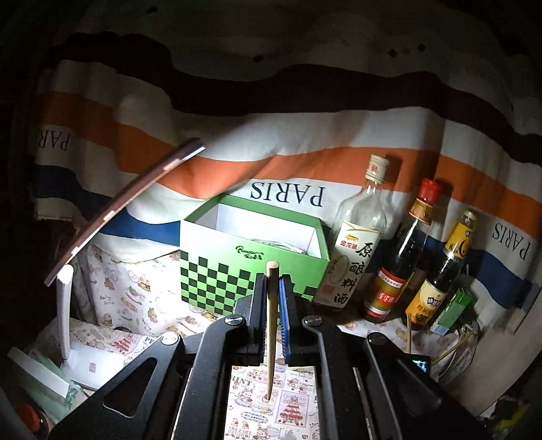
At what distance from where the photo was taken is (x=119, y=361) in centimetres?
23.5

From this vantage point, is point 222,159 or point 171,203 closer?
point 222,159

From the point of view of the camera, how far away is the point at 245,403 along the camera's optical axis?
257 millimetres

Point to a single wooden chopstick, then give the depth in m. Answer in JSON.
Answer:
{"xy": [271, 325], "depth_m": 0.123}

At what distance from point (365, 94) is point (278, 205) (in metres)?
0.235

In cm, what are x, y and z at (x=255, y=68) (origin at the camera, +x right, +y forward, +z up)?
(-2.0, 23.6, 22.5)

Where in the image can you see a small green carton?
(452, 313)

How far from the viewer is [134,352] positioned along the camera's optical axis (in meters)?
0.290

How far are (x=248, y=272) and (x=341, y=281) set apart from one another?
14.4 centimetres

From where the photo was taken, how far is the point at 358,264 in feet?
0.907

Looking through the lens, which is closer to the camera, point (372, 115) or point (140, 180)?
point (140, 180)

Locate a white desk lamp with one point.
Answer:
(64, 305)

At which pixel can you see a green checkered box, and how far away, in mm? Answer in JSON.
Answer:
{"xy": [251, 267], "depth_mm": 236}

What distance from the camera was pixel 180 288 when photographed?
303 mm

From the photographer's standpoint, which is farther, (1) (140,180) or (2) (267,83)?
(2) (267,83)

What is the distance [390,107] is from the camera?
244mm

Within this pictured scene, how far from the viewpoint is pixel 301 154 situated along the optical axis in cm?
28.2

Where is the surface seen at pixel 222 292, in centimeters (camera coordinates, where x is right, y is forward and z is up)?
(-6.2, 25.7, -8.7)

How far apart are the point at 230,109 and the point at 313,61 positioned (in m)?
0.122

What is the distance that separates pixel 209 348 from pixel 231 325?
0.050 ft

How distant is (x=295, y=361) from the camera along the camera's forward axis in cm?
6.3
